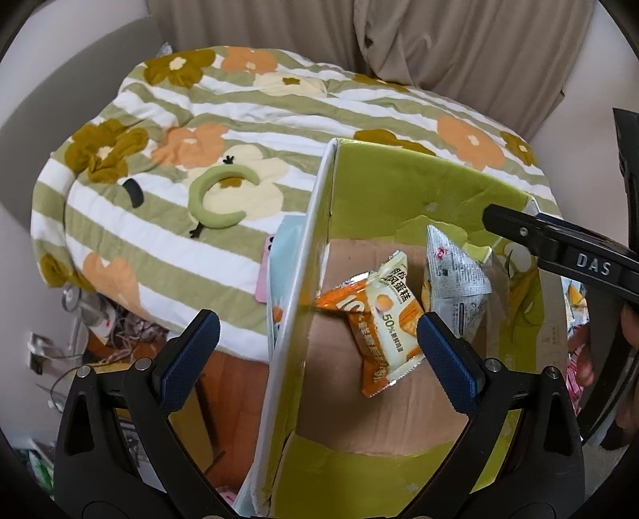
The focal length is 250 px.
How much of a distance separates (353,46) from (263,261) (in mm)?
1055

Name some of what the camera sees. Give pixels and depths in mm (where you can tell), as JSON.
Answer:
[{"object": "orange-and-white cake packet", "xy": [380, 315], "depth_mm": 191}, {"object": "green cardboard box", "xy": [439, 199], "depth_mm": 243}, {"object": "grey printed snack bag", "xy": [455, 279], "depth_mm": 193}, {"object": "pink phone", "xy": [262, 272]}]

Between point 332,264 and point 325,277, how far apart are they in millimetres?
17

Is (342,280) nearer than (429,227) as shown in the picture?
No

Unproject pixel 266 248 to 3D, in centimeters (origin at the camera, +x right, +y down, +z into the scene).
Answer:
(-10.3, 1.0, 48.4)

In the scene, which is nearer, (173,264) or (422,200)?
(422,200)

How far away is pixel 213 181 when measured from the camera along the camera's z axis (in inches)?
21.61

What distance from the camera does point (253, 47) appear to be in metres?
0.89

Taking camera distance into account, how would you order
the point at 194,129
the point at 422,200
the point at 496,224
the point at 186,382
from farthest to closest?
the point at 194,129 > the point at 422,200 > the point at 496,224 > the point at 186,382

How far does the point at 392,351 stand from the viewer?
0.613 ft

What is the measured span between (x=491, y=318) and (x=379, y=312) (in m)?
0.18

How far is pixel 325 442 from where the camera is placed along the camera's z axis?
0.18 m

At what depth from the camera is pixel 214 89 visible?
686mm

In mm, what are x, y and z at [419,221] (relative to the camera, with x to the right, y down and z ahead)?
(118, -26, 269)

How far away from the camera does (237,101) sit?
2.222 ft

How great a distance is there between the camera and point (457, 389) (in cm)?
6.5

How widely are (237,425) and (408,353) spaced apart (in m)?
0.73

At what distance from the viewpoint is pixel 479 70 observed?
78.6 cm
